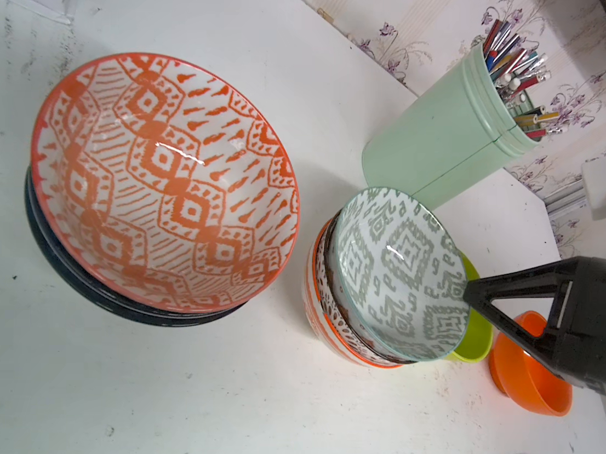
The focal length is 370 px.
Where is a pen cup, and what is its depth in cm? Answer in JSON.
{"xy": [453, 137], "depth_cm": 33.6}
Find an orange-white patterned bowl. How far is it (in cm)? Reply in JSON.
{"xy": [165, 176], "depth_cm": 20.9}
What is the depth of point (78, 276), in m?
0.148
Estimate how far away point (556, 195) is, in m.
0.881
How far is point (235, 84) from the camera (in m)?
0.333
